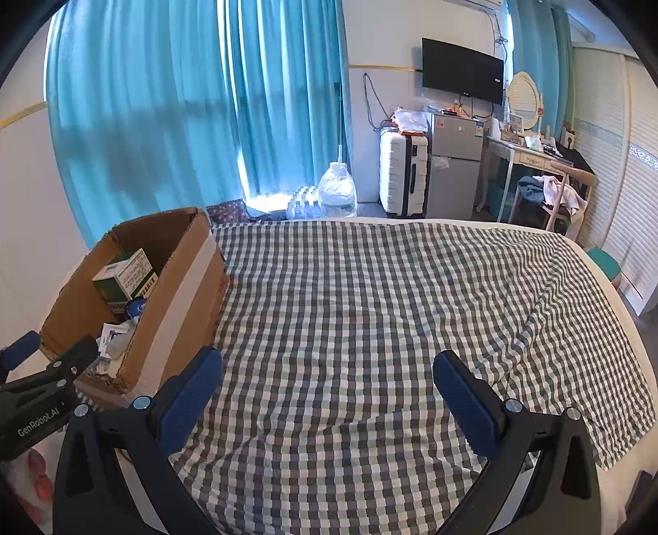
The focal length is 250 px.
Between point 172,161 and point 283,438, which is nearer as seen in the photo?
point 283,438

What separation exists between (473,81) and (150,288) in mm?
2267

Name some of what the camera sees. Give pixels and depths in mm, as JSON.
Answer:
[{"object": "small grey fridge", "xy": [454, 164], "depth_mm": 1459}, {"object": "checked cloth", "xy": [370, 312], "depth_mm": 355}, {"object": "white suitcase", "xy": [403, 175], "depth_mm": 1546}]

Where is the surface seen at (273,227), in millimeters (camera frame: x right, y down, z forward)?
(-109, -95, 483)

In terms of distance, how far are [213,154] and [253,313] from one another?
5.377 ft

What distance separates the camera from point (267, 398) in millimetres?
266

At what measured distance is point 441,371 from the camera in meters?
0.093

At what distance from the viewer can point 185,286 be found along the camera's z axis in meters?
0.263

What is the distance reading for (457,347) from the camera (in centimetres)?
29.6

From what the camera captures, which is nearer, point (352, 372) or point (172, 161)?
point (352, 372)

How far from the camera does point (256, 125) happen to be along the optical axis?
175.7cm

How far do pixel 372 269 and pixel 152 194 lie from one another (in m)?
1.027

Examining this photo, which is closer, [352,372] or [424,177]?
[352,372]

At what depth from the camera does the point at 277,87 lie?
5.127 ft

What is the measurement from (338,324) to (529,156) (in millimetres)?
1933

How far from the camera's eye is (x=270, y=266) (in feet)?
1.442

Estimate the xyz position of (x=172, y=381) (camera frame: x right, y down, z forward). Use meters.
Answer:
(-0.056, 0.038, 0.072)

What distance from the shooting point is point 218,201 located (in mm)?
1712
